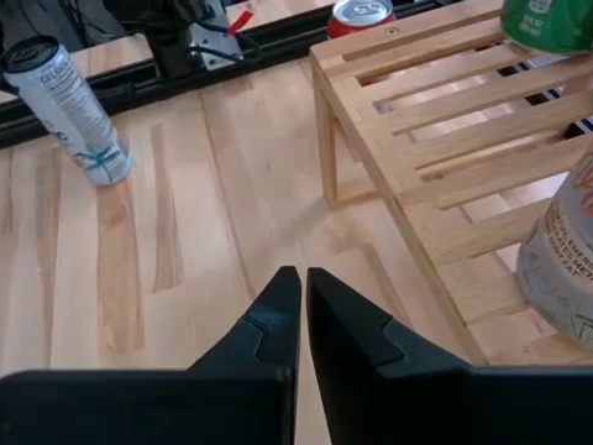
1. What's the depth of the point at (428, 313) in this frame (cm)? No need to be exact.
Looks like 33 cm.
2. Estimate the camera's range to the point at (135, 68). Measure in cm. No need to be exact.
Around 54 cm.
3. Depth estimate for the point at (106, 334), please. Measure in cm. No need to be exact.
It's roughly 35 cm from the lens.
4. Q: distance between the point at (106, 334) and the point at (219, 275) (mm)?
My estimate is 113 mm.
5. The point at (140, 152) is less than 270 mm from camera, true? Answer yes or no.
No.
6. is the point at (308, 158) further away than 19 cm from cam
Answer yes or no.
Yes.
